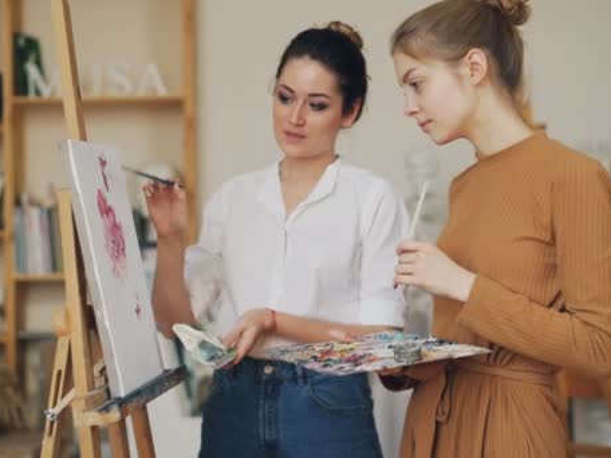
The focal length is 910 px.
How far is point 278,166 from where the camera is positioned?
69.6 inches

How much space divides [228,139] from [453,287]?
297 centimetres

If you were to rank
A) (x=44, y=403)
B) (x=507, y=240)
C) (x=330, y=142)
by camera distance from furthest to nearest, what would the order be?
(x=44, y=403) → (x=330, y=142) → (x=507, y=240)

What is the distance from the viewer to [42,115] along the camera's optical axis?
426cm

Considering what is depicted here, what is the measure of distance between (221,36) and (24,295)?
1.49 metres

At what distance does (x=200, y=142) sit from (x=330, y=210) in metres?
2.62

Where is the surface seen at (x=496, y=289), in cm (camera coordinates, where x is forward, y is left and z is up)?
(131, -27, -9)

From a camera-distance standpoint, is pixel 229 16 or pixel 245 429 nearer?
pixel 245 429

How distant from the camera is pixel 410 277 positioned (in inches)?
53.9

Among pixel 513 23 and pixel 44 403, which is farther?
pixel 44 403

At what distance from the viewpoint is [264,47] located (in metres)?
4.21

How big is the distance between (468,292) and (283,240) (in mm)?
453

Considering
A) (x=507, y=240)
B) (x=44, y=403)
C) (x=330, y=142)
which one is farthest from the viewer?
(x=44, y=403)

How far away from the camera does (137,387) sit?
1439 millimetres

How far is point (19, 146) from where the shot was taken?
4172 millimetres

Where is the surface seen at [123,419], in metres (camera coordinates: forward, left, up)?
(1.43, 0.28, -0.30)

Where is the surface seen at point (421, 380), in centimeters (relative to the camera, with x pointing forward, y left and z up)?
(150, -19, -25)

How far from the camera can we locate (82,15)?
425cm

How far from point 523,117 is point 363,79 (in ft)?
1.30

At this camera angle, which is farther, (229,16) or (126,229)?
(229,16)

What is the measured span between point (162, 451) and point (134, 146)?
1.75m

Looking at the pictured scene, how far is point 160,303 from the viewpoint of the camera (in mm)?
1761

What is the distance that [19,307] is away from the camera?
4.15 meters
